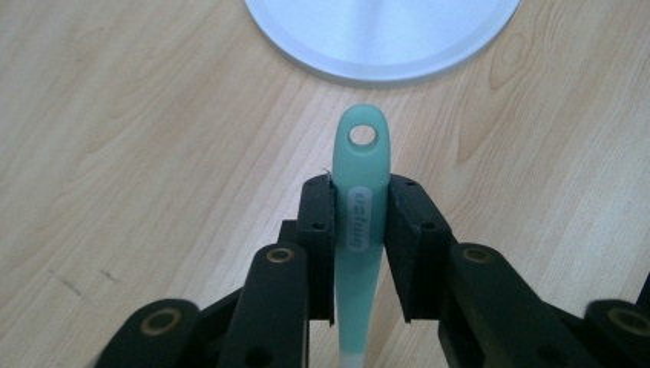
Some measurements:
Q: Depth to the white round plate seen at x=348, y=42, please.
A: 22.1 centimetres
